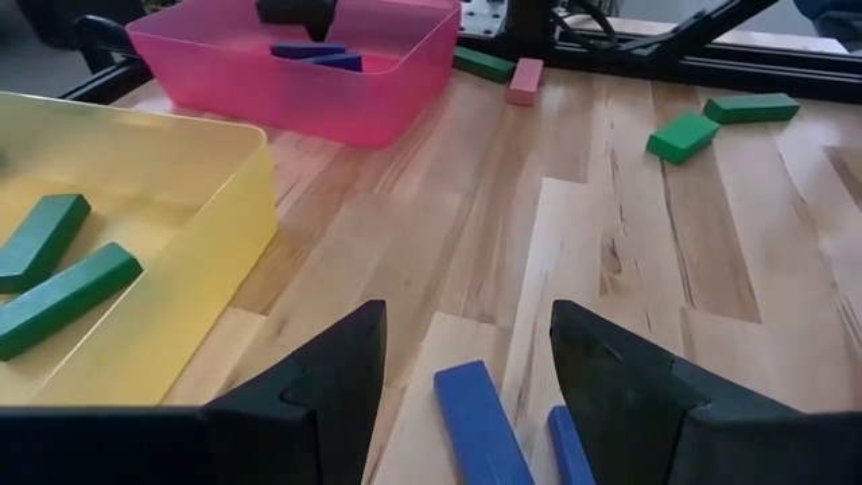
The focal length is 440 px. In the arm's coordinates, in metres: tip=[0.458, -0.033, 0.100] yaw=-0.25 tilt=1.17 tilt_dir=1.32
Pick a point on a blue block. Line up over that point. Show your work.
Blue block: at (492, 462)
Spot straight below the gripper: (459, 467)
Error right in the picture ≈ 0.013 m
Error up in the picture ≈ 0.002 m
Picture right, in the arm's axes = (cos(yaw), sin(yaw)) = (cos(-0.25), sin(-0.25)) = (0.969, -0.247)
Picture up, in the arm's axes = (-sin(yaw), cos(yaw)) = (0.247, 0.969)
Move = error right * picture right + error up * picture up = 0.013 * (0.969, -0.247) + 0.002 * (0.247, 0.969) = (0.013, -0.001) m
Goal = tip + move = (0.458, -0.033) + (0.013, -0.001) = (0.471, -0.034) m
Distance to move = sqrt(0.013^2 + (-0.001)^2) = 0.013 m
Lined up before moving (within 0.02 m)? 0.013 < 0.02, so yes
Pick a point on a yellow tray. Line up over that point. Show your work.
Yellow tray: at (169, 173)
Spot straight below the gripper: (459, 467)
Error right in the picture ≈ -0.190 m
Error up in the picture ≈ 0.182 m
Picture right, in the arm's axes = (cos(yaw), sin(yaw)) = (cos(-0.25), sin(-0.25)) = (0.969, -0.247)
Picture up, in the arm's axes = (-sin(yaw), cos(yaw)) = (0.247, 0.969)
Move = error right * picture right + error up * picture up = -0.190 * (0.969, -0.247) + 0.182 * (0.247, 0.969) = (-0.139, 0.223) m
Goal = tip + move = (0.458, -0.033) + (-0.139, 0.223) = (0.319, 0.190) m
Distance to move = sqrt((-0.139)^2 + 0.223^2) = 0.263 m
Lined up before moving (within 0.02 m)? 0.263 >= 0.02, so no
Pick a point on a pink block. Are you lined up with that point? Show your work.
Pink block: at (528, 72)
Spot straight below the gripper: (459, 467)
Error right in the picture ≈ 0.083 m
Error up in the picture ≈ 0.365 m
Picture right, in the arm's axes = (cos(yaw), sin(yaw)) = (cos(-0.25), sin(-0.25)) = (0.969, -0.247)
Picture up, in the arm's axes = (-sin(yaw), cos(yaw)) = (0.247, 0.969)
Move = error right * picture right + error up * picture up = 0.083 * (0.969, -0.247) + 0.365 * (0.247, 0.969) = (0.171, 0.333) m
Goal = tip + move = (0.458, -0.033) + (0.171, 0.333) = (0.629, 0.300) m
Distance to move = sqrt(0.171^2 + 0.333^2) = 0.374 m
Lined up (within 0.02 m)? 0.374 >= 0.02, so no
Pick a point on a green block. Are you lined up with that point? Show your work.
Green block: at (51, 305)
Spot straight below the gripper: (459, 467)
Error right in the picture ≈ -0.211 m
Error up in the picture ≈ 0.078 m
Picture right, in the arm's axes = (cos(yaw), sin(yaw)) = (cos(-0.25), sin(-0.25)) = (0.969, -0.247)
Picture up, in the arm's axes = (-sin(yaw), cos(yaw)) = (0.247, 0.969)
Move = error right * picture right + error up * picture up = -0.211 * (0.969, -0.247) + 0.078 * (0.247, 0.969) = (-0.185, 0.128) m
Goal = tip + move = (0.458, -0.033) + (-0.185, 0.128) = (0.273, 0.095) m
Distance to move = sqrt((-0.185)^2 + 0.128^2) = 0.225 m
Lined up (within 0.02 m)? 0.225 >= 0.02, so no
